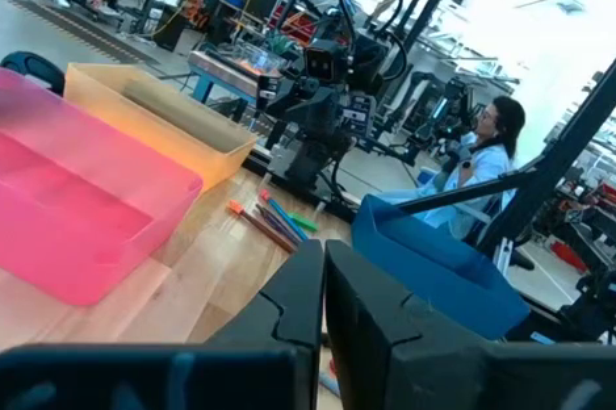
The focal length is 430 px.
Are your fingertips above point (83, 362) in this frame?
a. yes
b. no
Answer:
a.
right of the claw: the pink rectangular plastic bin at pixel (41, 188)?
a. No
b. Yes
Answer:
a.
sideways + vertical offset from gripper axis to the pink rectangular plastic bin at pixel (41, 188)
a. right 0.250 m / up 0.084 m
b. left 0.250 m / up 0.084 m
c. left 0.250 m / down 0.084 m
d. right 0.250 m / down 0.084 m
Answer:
c.
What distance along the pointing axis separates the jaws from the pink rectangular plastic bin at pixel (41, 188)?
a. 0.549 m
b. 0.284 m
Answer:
b.
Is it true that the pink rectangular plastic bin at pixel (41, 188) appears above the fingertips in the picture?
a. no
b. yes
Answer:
b.
